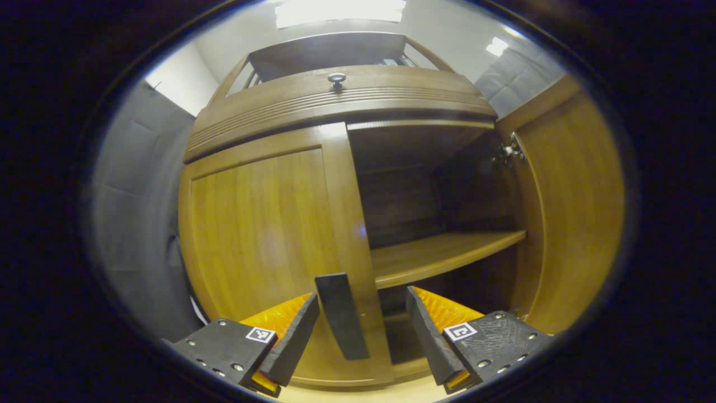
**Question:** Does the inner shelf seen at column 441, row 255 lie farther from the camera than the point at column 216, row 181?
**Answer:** Yes.

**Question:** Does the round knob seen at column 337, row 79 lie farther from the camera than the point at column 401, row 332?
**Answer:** No.

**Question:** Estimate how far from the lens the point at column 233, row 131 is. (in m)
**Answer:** Depth: 0.208 meters.

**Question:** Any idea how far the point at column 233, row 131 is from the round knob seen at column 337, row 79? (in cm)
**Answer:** 18.6 centimeters or so.

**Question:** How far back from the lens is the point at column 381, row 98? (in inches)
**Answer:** 8.8 inches or so.

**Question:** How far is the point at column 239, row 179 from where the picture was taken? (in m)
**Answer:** Approximately 0.199 meters.

